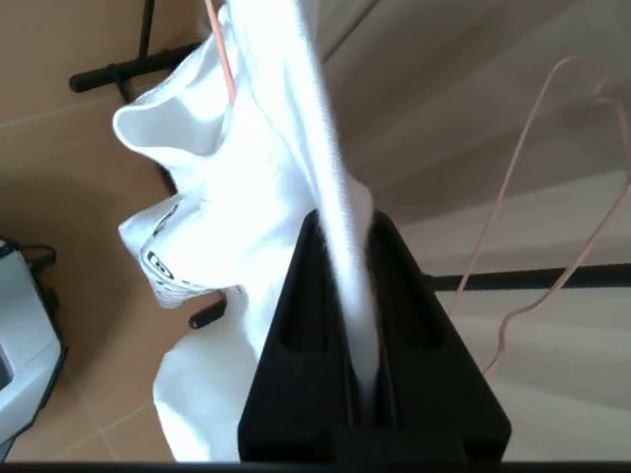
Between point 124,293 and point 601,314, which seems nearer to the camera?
point 601,314

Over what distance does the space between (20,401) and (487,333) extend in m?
0.954

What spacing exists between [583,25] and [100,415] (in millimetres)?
1277

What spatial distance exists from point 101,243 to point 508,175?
1008mm

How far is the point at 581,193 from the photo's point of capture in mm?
603

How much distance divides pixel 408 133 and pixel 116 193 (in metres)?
0.811

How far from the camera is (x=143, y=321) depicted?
1.155 meters

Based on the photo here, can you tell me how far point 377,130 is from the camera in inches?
37.39

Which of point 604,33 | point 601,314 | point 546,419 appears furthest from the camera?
point 546,419

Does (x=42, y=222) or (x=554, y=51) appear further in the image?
(x=42, y=222)

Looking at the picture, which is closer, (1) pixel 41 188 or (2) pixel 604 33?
(2) pixel 604 33

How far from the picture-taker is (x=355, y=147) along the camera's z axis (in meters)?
1.043

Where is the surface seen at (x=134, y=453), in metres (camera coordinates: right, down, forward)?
(-0.484, 0.583, 1.114)

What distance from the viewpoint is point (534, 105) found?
24.66 inches

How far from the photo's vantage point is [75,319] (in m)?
1.083

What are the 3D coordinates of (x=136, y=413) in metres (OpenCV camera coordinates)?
(-0.479, 0.473, 1.115)

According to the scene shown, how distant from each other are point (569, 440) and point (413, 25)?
843 mm

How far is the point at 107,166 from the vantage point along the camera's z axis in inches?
46.01

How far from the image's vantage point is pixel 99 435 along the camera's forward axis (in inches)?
42.14

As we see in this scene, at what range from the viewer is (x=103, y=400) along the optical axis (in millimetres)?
1086

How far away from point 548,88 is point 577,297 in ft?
1.086

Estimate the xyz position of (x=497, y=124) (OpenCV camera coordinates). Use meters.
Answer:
(0.305, -0.188, 0.702)

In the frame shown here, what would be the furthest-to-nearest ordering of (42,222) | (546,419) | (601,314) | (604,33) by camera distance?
(42,222)
(546,419)
(601,314)
(604,33)
